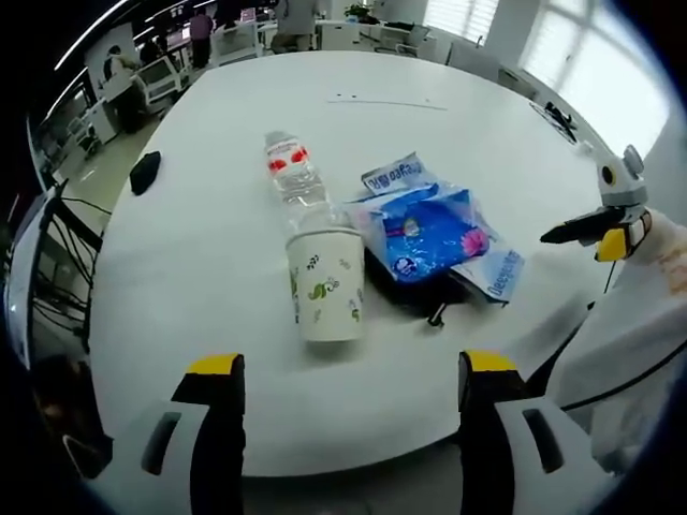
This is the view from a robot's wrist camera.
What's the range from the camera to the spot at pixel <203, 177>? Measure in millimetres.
276 mm
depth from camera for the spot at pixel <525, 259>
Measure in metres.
0.265 m
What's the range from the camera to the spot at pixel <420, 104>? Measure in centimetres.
43.5 cm
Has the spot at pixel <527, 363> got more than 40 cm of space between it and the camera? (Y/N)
N
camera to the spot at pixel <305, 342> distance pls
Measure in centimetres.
19.7 cm
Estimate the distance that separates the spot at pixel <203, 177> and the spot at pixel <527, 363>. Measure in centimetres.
52.0 cm
